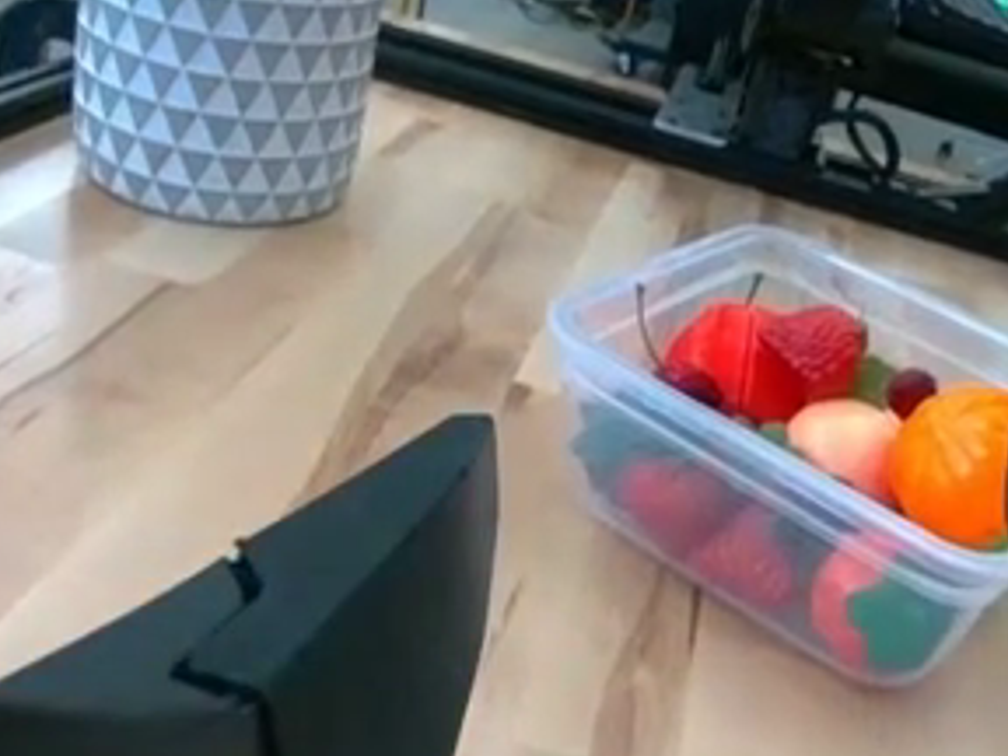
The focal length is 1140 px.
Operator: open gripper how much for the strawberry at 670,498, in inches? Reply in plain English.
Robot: Edge to edge, the strawberry at 670,498 spans 1.2 inches.
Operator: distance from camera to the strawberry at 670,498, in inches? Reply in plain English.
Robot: The strawberry at 670,498 lies at roughly 12.6 inches from the camera.
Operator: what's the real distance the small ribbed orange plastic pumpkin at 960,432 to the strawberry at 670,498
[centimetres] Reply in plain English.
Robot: From the small ribbed orange plastic pumpkin at 960,432 to the strawberry at 670,498 it is 9.5 centimetres.
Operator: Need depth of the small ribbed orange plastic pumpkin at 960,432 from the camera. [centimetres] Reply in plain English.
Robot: The camera sees the small ribbed orange plastic pumpkin at 960,432 at a depth of 34.7 centimetres.
